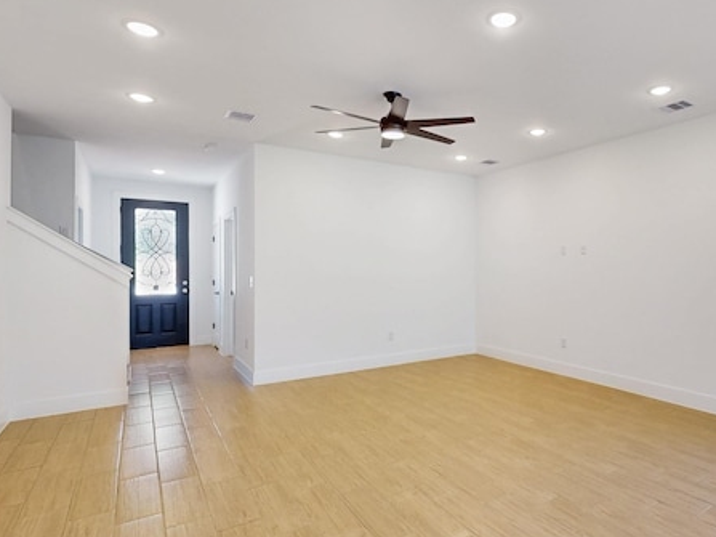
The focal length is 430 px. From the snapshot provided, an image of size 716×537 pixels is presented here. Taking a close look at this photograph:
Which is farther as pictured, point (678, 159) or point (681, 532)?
point (678, 159)

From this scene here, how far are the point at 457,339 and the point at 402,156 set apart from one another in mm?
2939

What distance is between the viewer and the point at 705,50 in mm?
2715

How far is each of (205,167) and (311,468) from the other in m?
4.85

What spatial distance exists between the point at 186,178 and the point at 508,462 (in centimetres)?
643

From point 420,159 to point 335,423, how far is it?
361 centimetres

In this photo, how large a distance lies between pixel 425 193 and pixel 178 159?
3.46 metres

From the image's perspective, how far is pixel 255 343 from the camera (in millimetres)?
5143

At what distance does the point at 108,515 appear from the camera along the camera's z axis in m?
2.51

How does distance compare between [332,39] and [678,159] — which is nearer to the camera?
[332,39]

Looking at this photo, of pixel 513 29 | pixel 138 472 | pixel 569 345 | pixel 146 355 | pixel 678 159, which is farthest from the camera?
pixel 146 355

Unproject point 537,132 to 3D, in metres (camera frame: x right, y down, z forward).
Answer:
(1.97, -1.49, 4.56)

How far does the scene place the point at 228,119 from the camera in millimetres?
4345

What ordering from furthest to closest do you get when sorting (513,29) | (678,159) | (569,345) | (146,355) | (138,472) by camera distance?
(146,355) → (569,345) → (678,159) → (138,472) → (513,29)

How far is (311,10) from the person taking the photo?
2476 millimetres

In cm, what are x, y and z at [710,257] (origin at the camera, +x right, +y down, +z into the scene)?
(341, -11, 390)

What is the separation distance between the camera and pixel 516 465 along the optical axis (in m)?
2.94

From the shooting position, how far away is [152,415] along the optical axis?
4.17 meters

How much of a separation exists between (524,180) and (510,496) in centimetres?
457

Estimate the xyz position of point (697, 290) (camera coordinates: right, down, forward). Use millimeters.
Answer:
(3362, 222, 3999)

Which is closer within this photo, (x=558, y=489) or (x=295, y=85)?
(x=558, y=489)

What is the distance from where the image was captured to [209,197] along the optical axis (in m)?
8.03

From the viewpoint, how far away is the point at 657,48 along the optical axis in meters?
2.72
